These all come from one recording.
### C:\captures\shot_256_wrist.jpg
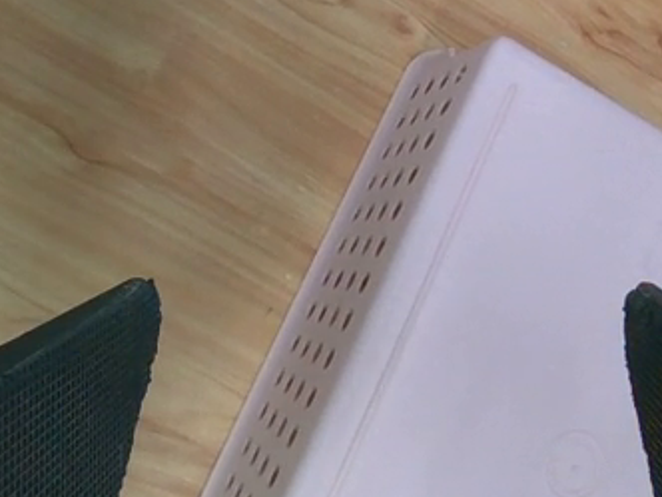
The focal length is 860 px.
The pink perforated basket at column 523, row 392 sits 12.2 in from the camera.
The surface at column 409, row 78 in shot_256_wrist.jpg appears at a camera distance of 15.0 in.
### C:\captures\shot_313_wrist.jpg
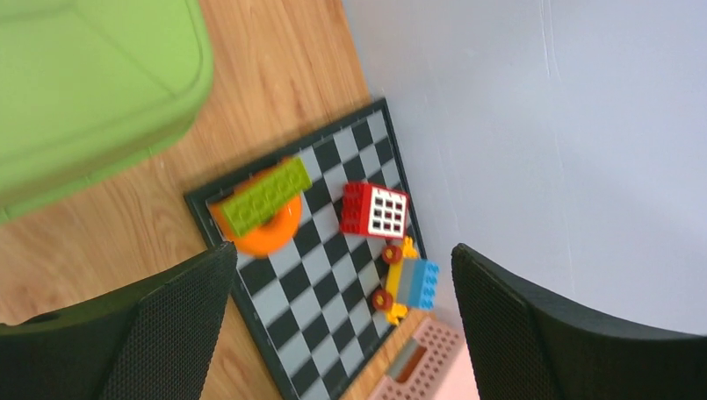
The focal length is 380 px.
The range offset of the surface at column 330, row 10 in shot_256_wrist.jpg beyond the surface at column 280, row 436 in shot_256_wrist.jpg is 2.2 in.
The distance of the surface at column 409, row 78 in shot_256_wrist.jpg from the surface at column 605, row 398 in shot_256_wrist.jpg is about 6.4 in.
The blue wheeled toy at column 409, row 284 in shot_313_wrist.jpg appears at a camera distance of 19.7 in.
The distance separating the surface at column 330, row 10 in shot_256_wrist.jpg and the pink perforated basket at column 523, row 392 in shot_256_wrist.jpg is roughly 7.3 in.
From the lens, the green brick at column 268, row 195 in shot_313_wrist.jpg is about 14.0 in away.
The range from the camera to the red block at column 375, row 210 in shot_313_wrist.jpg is 18.4 in.
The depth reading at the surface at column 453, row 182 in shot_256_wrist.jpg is 12.0 in.
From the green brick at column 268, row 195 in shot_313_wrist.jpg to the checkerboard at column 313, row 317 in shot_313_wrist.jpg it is 6.5 in.
